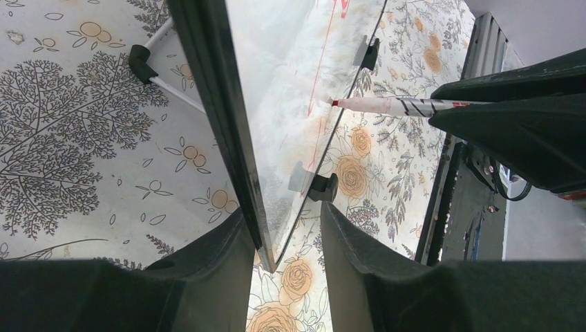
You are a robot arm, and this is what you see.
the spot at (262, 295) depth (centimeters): 20.1
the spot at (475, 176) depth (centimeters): 39.9
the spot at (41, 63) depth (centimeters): 16.4
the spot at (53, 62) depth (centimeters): 16.7
